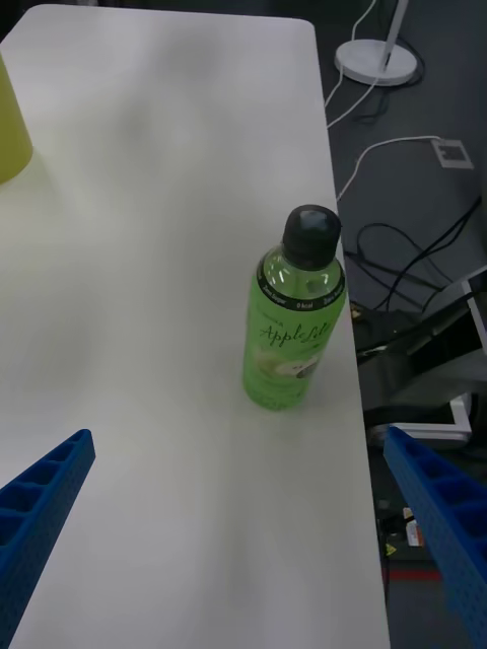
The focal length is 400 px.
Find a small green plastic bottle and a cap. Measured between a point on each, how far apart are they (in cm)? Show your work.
Small green plastic bottle: pixel (294, 300), depth ≈ 24.1 cm
Cap: pixel (308, 237), depth ≈ 21.3 cm
Offset across the image ≈ 3.2 cm
Depth offset = 24.1 - 21.3 = 2.8 cm
Distance = sqrt(offset across the image^2 + depth offset^2) = sqrt(3.2^2 + 2.8^2) = 4.3 cm
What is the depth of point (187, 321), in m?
0.43
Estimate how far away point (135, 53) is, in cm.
75.1
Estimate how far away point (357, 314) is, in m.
1.11
